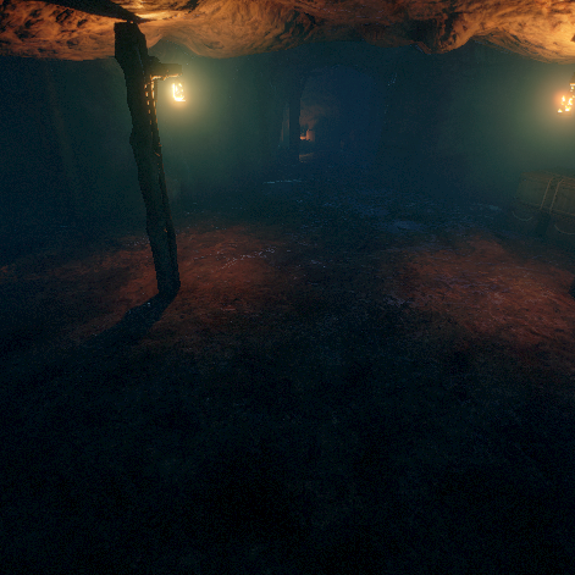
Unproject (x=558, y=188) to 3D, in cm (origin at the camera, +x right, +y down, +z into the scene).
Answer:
(740, -270, 1053)

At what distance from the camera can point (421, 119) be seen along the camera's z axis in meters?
15.2

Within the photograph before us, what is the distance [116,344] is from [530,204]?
11.5 meters

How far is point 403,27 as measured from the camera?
7940 millimetres

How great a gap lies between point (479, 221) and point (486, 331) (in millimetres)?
6852

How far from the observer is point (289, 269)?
30.4 ft

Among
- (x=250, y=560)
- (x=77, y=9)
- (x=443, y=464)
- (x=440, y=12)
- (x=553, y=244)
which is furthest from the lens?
(x=553, y=244)

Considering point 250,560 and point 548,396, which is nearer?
point 250,560

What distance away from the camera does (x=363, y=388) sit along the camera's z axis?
5848mm

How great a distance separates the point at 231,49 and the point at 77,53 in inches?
134

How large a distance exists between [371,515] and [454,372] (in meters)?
2.89

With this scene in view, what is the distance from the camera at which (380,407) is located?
5454 mm

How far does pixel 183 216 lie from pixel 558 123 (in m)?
13.3

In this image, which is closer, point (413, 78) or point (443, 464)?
point (443, 464)

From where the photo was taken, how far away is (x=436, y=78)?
1431 cm

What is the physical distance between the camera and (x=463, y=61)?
513 inches

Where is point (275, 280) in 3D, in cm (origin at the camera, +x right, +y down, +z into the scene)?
(-27, -16, 876)

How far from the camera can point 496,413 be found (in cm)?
533

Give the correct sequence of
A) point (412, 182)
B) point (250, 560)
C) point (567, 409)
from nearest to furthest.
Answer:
point (250, 560)
point (567, 409)
point (412, 182)

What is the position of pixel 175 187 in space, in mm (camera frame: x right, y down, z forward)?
(-3626, -3243, 12739)

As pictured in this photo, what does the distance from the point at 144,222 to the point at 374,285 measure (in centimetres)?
750

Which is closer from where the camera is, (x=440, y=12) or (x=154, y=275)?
(x=440, y=12)

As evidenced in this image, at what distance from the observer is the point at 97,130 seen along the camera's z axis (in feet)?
41.6
